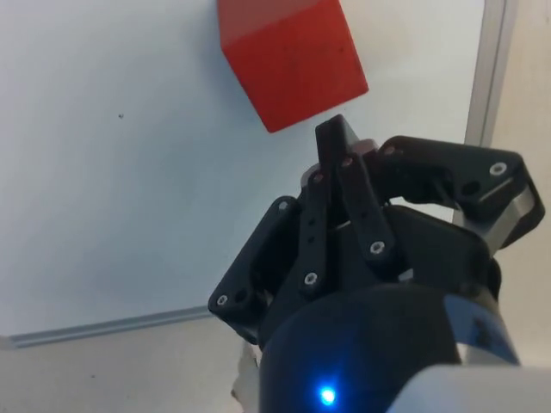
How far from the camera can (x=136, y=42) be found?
259 mm

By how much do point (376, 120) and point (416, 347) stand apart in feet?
0.741

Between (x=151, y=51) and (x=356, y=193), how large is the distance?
15.5 centimetres

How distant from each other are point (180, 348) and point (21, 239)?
7.21 inches

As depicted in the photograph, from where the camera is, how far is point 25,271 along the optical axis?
37.5 centimetres

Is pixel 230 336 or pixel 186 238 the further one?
pixel 230 336

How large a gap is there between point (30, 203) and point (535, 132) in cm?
31.8

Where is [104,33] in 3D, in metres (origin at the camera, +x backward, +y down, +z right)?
(-0.254, -0.088, -0.083)

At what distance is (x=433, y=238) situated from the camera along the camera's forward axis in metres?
0.134

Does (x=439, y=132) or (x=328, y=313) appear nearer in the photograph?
(x=328, y=313)

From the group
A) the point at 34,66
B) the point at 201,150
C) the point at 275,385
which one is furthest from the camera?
the point at 201,150

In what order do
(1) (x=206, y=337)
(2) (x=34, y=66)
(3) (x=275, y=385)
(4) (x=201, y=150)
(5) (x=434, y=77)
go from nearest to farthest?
(3) (x=275, y=385), (2) (x=34, y=66), (5) (x=434, y=77), (4) (x=201, y=150), (1) (x=206, y=337)

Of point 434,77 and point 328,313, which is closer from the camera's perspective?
point 328,313

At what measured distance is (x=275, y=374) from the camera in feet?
0.373

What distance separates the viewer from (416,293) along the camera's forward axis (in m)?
0.110

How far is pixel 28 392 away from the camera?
0.510m

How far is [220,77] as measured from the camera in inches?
10.86

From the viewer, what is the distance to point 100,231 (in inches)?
13.89

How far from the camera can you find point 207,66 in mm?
271

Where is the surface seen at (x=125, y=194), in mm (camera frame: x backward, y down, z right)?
(-331, -13, -96)

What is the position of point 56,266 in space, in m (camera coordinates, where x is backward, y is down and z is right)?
(-0.374, 0.036, -0.157)

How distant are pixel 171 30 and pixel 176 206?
0.402ft
